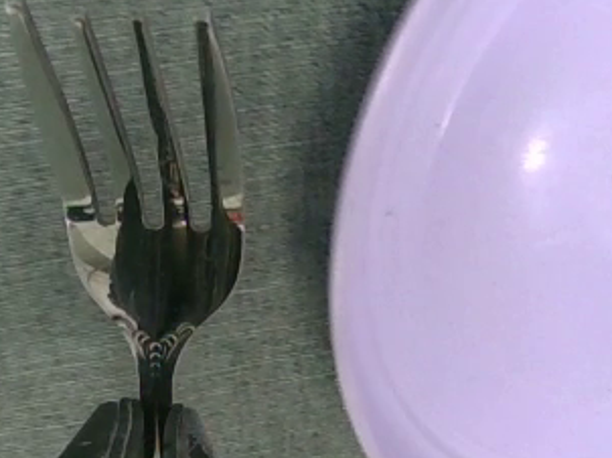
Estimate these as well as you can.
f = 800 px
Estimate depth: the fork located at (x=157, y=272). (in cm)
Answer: 12.9 cm
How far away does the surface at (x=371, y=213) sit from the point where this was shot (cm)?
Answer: 17.5 cm
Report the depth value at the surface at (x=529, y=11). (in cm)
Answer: 17.6 cm
